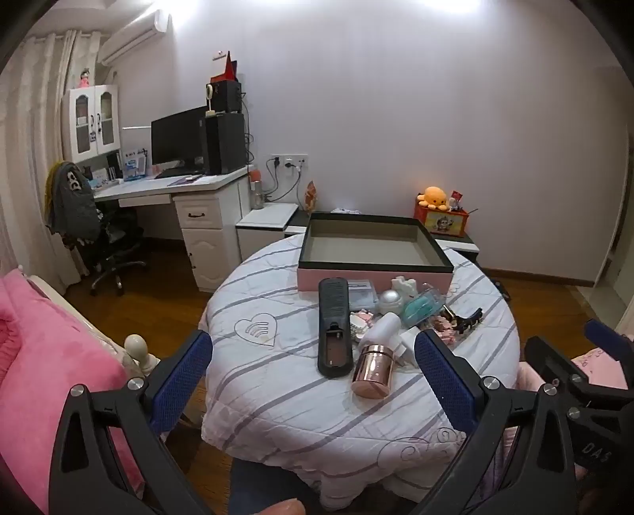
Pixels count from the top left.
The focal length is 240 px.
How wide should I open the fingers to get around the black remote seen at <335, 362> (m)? It's about 0.040 m across.
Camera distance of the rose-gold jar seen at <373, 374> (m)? Around 0.243 m.
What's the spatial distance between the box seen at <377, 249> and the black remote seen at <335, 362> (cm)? Approximately 33.6 cm.
